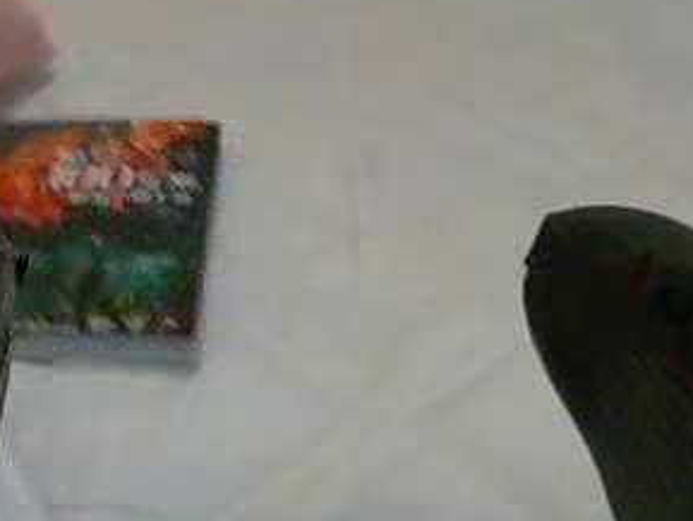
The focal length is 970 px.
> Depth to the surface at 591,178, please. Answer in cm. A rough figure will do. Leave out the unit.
56
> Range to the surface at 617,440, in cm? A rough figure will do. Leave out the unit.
9
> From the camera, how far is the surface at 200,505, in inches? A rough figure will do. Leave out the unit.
14
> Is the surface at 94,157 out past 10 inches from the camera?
yes
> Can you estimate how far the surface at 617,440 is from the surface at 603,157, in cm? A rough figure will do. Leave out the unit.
51
